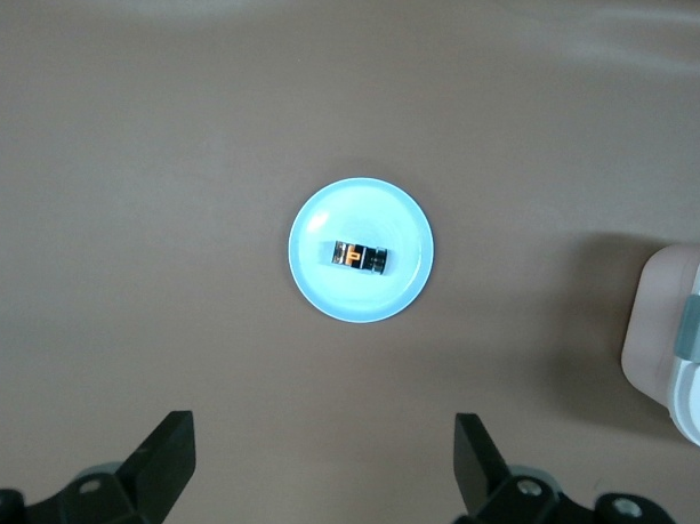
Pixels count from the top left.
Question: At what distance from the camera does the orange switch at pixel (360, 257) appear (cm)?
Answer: 54.8cm

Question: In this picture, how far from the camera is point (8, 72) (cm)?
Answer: 58.7cm

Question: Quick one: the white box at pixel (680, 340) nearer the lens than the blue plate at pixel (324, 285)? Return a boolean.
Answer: true

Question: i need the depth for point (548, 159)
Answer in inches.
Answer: 22.6in

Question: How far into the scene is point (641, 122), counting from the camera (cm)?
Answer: 57.1cm

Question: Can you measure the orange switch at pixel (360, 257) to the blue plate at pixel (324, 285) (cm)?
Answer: 6.9cm

